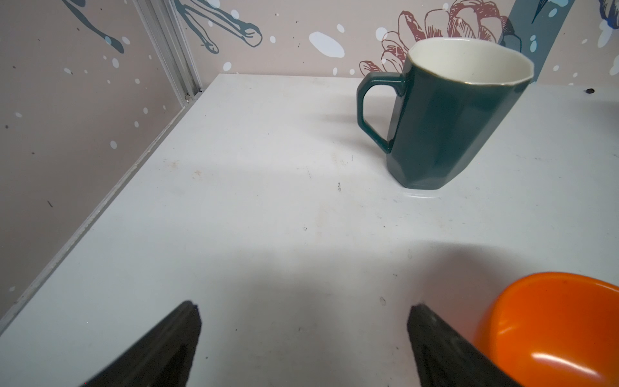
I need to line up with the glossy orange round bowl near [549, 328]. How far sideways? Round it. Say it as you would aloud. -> Right: five inches.
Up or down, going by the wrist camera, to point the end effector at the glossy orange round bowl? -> Down.
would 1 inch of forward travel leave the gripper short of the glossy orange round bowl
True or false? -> False.
